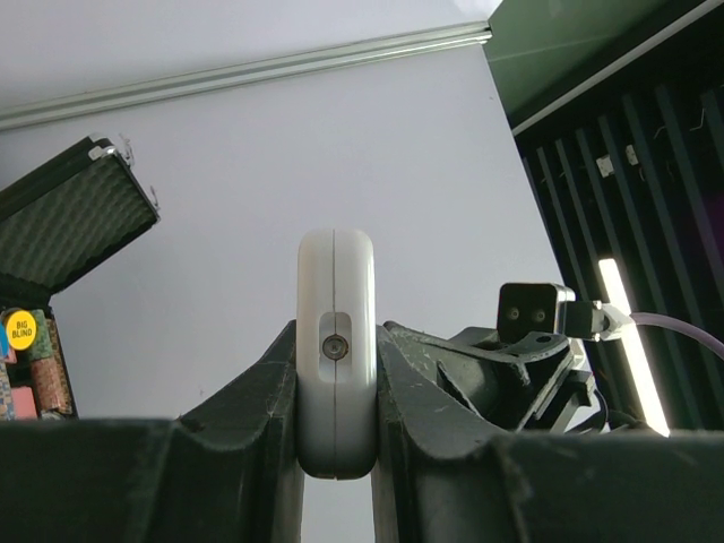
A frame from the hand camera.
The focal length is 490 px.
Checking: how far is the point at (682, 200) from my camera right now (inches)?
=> 79.6 in
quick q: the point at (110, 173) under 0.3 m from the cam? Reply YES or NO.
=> NO
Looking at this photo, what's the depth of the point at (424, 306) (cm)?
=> 91.2 cm
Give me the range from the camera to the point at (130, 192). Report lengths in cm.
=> 62.6 cm
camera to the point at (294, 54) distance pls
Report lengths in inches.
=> 34.8 in
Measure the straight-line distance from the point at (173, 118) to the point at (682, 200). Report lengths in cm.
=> 200.6 cm
